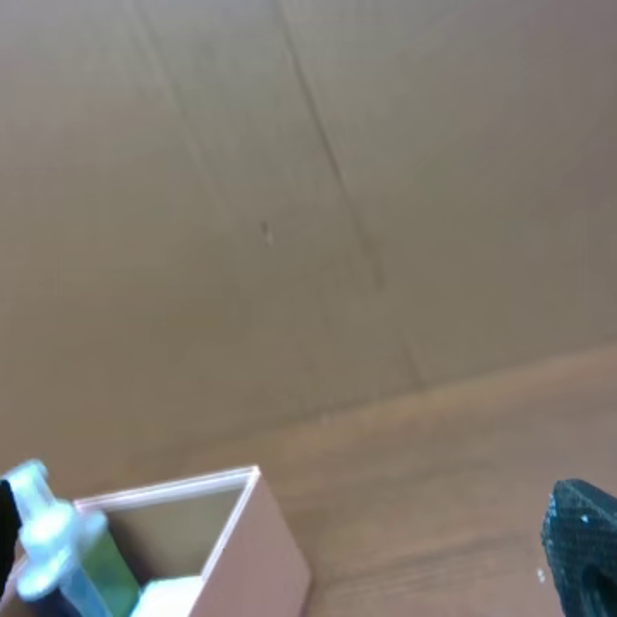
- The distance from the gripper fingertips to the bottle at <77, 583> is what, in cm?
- 37.4cm.
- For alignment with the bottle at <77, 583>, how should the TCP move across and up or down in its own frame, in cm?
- Left by 14.2cm and down by 27.7cm.
